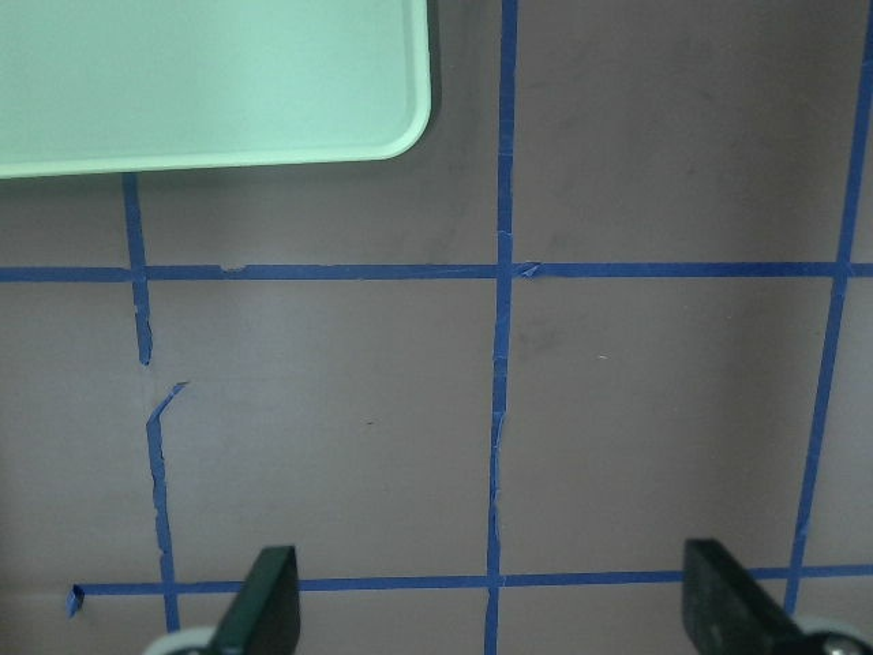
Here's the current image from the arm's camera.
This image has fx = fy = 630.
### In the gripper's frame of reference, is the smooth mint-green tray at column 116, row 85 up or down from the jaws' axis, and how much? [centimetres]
18 cm up.

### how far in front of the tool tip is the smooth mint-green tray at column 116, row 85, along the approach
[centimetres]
~25 cm.

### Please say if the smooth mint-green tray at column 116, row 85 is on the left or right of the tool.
Left.

